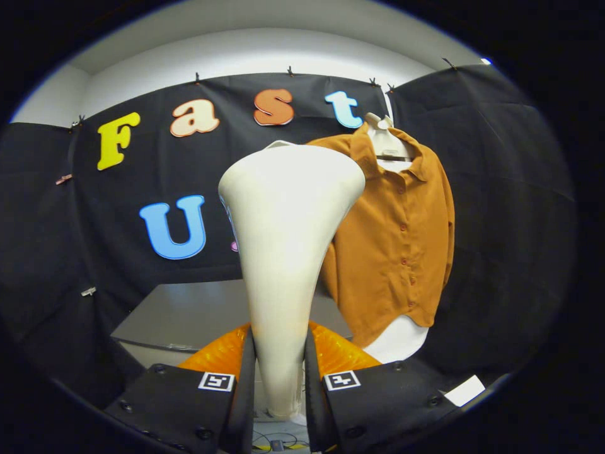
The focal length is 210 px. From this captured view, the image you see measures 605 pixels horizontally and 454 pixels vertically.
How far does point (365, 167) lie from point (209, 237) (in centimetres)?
76.6

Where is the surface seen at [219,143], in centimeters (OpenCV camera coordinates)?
(-37.6, -45.7, 83.9)

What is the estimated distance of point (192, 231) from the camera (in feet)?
2.819

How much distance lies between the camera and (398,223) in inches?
18.34

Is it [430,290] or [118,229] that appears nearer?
[430,290]

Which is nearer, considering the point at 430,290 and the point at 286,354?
the point at 286,354

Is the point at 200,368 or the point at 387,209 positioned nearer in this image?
the point at 200,368

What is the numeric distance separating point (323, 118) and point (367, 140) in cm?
71.8

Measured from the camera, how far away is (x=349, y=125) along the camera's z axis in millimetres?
1031

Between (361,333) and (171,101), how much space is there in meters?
1.350

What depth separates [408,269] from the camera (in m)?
0.476

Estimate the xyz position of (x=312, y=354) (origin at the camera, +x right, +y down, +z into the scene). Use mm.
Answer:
(8, 78, 90)

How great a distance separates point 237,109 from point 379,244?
0.948 m

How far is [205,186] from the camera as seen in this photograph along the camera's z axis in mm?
852

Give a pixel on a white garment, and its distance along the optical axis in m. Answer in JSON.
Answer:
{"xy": [397, 340], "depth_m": 0.478}

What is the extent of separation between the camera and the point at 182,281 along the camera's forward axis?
0.867 meters

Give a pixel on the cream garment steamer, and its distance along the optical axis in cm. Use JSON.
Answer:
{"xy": [285, 232], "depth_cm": 10.9}

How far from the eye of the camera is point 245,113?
85.1 cm

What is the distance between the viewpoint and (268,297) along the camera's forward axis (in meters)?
0.105
